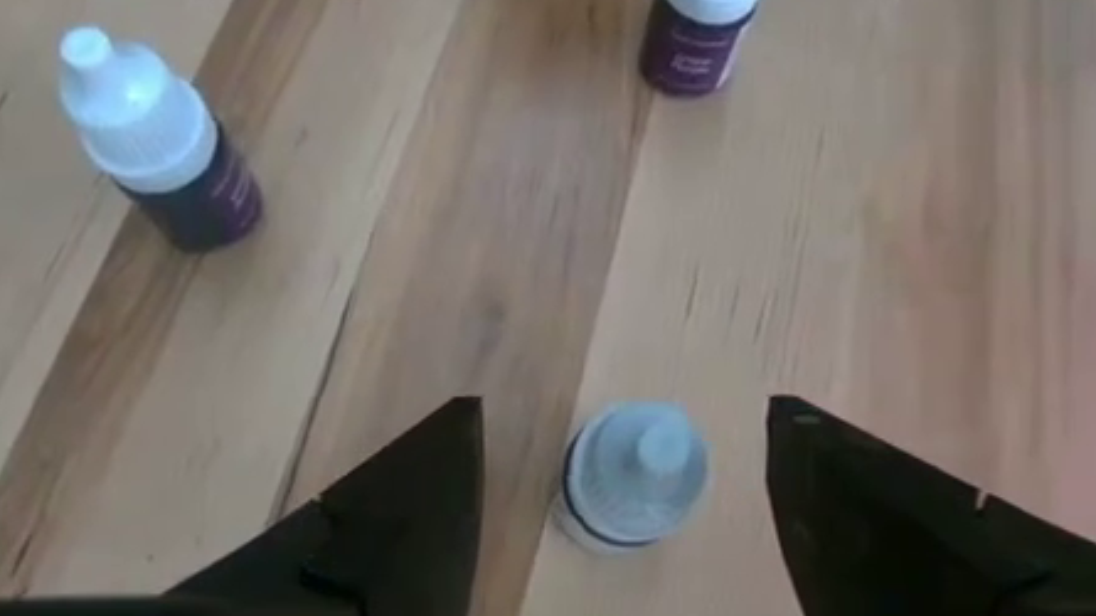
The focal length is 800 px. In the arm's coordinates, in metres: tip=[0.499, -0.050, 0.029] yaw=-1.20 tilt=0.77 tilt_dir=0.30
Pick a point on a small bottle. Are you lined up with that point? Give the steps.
Small bottle: pixel (153, 136)
Spot straight below the gripper: (635, 425)
Offset right in the picture ≈ -0.068 m
Offset up in the picture ≈ 0.038 m
Picture right, in the arm's axes = (cos(yaw), sin(yaw)) = (cos(-1.20), sin(-1.20)) = (0.362, -0.932)
Picture up, in the arm's axes = (-sin(yaw), cos(yaw)) = (0.932, 0.362)
Move = offset right × picture right + offset up × picture up = -0.068 × (0.362, -0.932) + 0.038 × (0.932, 0.362) = (0.011, 0.077) m
Goal = tip + move = (0.499, -0.050) + (0.011, 0.077) = (0.510, 0.027) m
Distance to move = √(0.011² + 0.077²) = 0.078 m
Lined up (within 0.02 m)? 0.078 ≥ 0.02, so no
